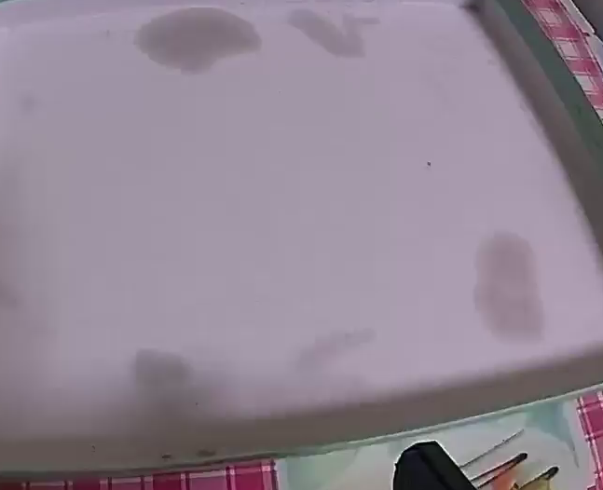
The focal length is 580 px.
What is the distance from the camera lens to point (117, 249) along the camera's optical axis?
0.199 meters

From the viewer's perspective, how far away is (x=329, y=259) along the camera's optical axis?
0.212 metres

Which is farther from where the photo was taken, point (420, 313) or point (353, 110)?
point (353, 110)

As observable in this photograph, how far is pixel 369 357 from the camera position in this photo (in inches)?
7.72

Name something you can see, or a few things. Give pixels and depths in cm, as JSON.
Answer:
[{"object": "empty white tray", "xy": [244, 200], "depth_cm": 21.9}]

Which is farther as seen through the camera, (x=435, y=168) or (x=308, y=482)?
(x=435, y=168)

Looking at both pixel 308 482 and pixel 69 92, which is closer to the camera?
pixel 308 482

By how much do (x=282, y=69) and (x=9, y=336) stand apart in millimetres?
169

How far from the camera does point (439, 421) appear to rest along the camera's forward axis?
18.7cm

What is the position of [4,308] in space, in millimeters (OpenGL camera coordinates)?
(-103, -22, -179)

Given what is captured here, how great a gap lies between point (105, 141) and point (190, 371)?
0.104 m

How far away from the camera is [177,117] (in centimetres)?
23.5

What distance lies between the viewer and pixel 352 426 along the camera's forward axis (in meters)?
0.183

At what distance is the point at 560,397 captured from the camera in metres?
0.181

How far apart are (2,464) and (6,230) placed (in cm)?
8.9

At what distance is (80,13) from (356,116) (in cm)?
14.7

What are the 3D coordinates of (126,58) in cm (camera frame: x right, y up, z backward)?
(-7.8, 8.9, -25.0)

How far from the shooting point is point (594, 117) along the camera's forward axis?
0.246 metres
